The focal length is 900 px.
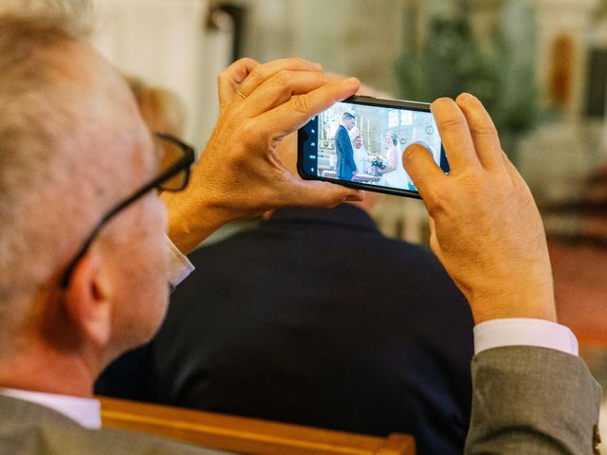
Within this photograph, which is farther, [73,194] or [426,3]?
[426,3]

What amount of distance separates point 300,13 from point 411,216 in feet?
3.75

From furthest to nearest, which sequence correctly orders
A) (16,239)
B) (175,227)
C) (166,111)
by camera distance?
(166,111), (175,227), (16,239)

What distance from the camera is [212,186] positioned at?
3.71ft

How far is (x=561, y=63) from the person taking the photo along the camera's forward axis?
14.2ft

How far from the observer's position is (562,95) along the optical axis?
4352 mm

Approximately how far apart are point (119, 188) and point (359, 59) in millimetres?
3825

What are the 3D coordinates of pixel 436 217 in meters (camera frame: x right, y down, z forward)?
(0.13, -0.01, 0.86)

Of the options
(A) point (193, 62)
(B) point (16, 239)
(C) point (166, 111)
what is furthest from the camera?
(A) point (193, 62)

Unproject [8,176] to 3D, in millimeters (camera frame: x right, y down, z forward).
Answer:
(-219, -38, 664)

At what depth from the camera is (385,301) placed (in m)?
1.54

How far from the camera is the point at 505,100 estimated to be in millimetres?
4211

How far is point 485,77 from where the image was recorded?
4.22 meters

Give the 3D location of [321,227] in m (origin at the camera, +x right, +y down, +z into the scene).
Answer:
(0.03, 0.00, 1.69)

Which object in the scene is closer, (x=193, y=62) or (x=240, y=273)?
(x=240, y=273)

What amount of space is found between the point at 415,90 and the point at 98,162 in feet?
12.1

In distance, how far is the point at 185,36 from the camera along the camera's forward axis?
4129 mm

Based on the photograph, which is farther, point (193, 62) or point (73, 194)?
point (193, 62)

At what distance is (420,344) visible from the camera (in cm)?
151

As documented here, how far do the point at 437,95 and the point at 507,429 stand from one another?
3.61 m

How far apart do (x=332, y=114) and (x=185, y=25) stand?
3.12 m

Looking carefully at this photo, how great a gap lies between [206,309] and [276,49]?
3.04 m

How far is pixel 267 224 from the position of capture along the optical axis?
5.67 ft
